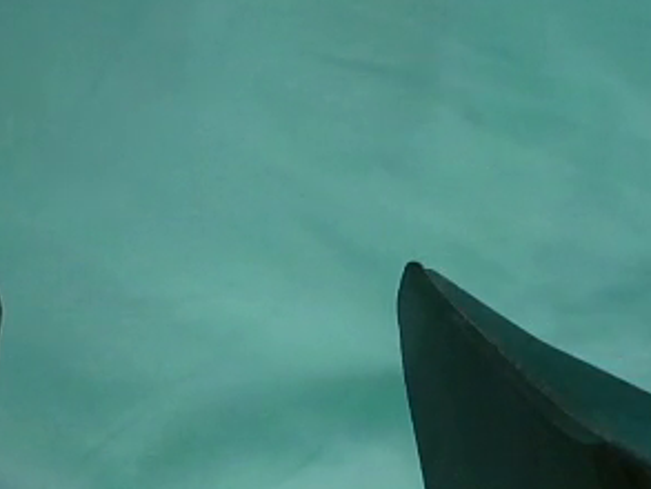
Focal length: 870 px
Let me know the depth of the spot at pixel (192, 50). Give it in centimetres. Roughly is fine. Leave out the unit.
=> 20
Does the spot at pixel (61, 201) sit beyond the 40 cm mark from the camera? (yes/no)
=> No.
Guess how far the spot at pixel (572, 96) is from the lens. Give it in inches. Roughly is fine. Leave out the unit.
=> 10
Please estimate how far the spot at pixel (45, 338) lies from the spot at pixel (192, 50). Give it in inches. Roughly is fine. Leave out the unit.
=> 3
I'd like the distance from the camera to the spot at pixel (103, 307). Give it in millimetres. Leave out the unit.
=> 223
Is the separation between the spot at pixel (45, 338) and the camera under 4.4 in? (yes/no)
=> No.
